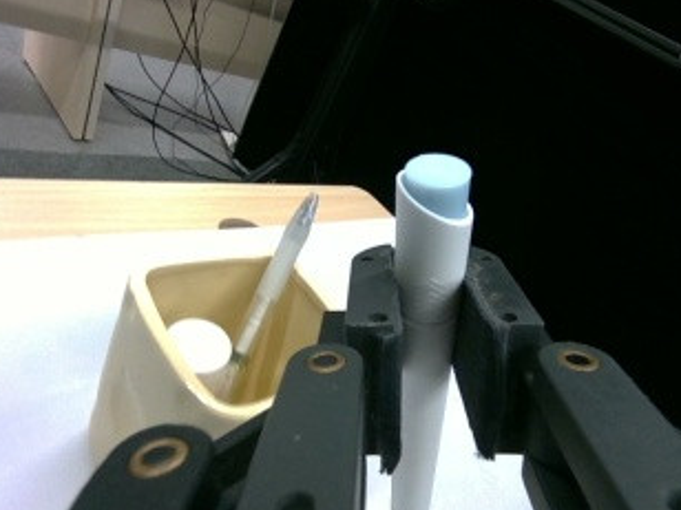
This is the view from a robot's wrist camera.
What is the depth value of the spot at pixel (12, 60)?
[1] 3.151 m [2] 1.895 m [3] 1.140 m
[2] 1.895 m
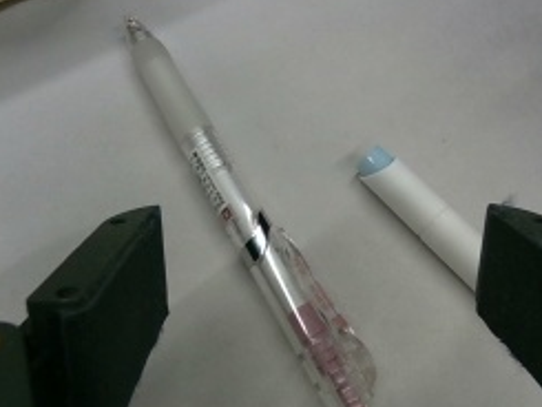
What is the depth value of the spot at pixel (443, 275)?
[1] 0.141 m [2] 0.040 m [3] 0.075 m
[1] 0.141 m
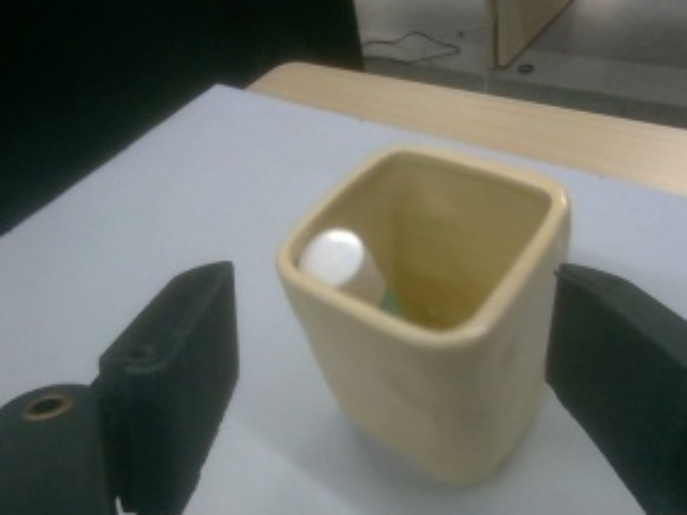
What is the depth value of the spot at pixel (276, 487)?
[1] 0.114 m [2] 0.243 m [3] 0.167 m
[2] 0.243 m
